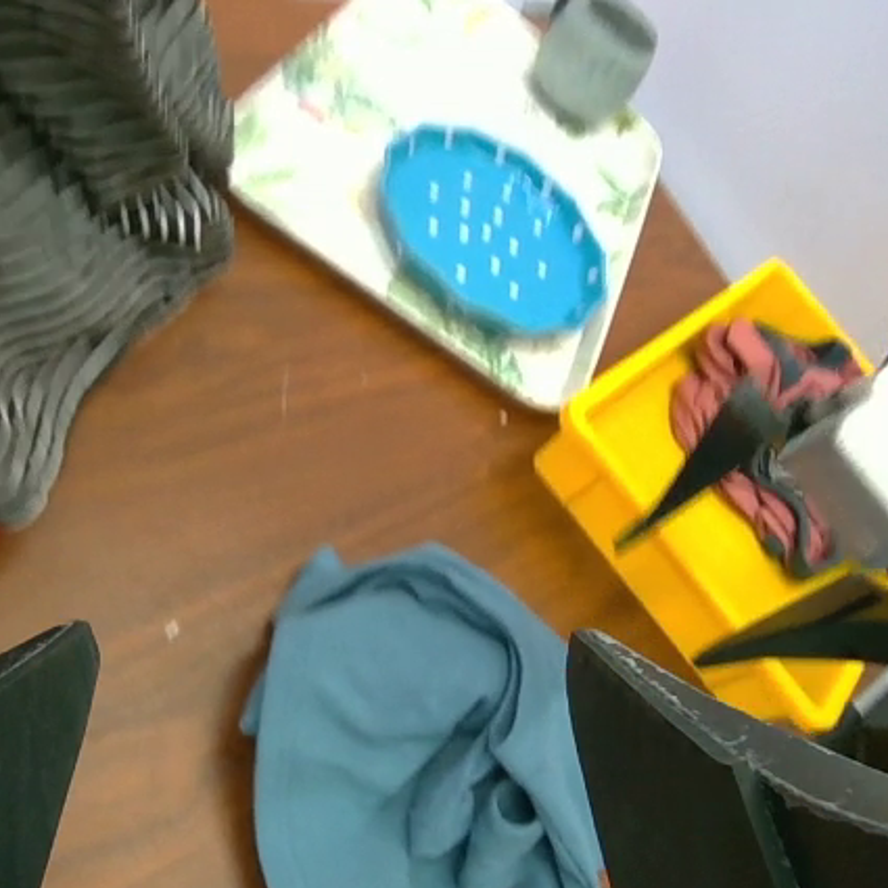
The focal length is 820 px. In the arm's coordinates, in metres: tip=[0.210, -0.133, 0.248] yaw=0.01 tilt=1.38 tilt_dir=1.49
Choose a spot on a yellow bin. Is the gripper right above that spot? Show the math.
Yellow bin: at (705, 579)
Going straight down, the gripper lands at: (104, 824)
Error right in the picture: about 0.313 m
Error up in the picture: about 0.148 m
Picture right, in the arm's axes = (cos(yaw), sin(yaw)) = (cos(0.01), sin(0.01)) = (1.000, 0.010)
Picture up, in the arm's axes = (-sin(yaw), cos(yaw)) = (-0.010, 1.000)
Move = error right * picture right + error up * picture up = 0.313 * (1.000, 0.010) + 0.148 * (-0.010, 1.000) = (0.312, 0.151) m
Goal = tip + move = (0.210, -0.133) + (0.312, 0.151) = (0.522, 0.018) m
Length of the move = sqrt(0.312^2 + 0.151^2) = 0.347 m
Lined up (within 0.02 m)? 0.347 >= 0.02, so no
